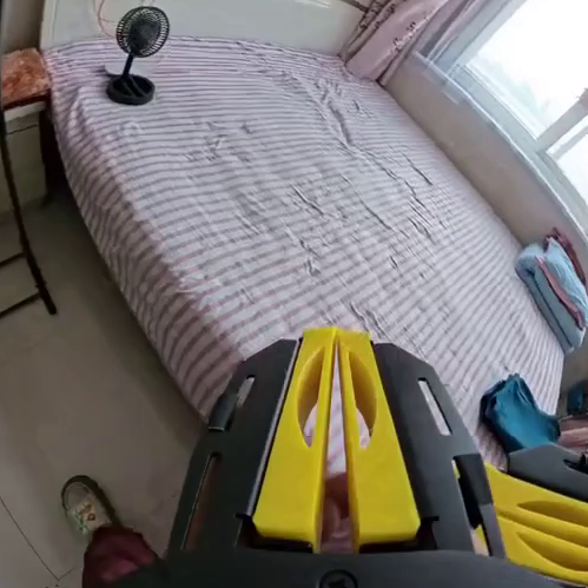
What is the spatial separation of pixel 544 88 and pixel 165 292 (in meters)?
3.224

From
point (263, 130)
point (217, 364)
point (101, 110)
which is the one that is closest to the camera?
point (217, 364)

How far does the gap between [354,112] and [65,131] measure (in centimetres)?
182.4

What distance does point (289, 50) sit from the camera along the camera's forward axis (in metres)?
2.267

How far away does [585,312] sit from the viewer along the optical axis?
1862mm

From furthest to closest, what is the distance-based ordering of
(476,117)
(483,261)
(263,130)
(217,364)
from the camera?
(476,117) > (483,261) > (263,130) > (217,364)

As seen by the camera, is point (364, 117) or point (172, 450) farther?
point (364, 117)

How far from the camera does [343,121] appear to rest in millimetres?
2040

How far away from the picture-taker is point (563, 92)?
1.929 meters

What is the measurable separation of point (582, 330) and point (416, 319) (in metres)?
1.733

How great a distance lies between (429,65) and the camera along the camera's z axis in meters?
2.408

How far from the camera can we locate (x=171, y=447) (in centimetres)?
127.3

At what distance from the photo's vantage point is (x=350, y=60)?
8.460 ft

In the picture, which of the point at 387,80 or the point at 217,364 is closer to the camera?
the point at 217,364

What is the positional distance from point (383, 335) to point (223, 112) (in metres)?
1.328

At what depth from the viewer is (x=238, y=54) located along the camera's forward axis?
194.5 centimetres

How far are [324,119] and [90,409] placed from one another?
2026mm

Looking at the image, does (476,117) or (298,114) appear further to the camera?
(476,117)

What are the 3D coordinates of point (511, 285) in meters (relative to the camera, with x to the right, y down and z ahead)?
(1.491, -0.091, 1.980)

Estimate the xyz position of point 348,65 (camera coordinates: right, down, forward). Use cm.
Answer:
(43.3, -207.1, 260.2)

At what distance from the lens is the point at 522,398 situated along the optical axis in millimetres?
1258

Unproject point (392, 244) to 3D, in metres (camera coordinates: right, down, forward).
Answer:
(0.473, -0.246, 1.552)

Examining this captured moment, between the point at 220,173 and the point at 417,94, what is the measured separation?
2301 millimetres
